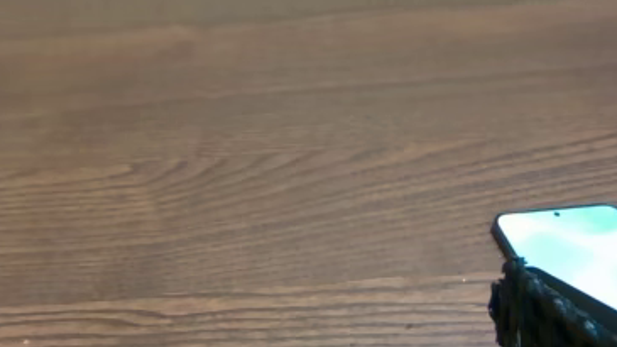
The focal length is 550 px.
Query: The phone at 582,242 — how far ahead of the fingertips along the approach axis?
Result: Roughly 161 millimeters.
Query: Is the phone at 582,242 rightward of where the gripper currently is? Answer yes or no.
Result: yes
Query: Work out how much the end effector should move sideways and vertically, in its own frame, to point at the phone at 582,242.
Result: 185 millimeters to the right, 131 millimeters down.
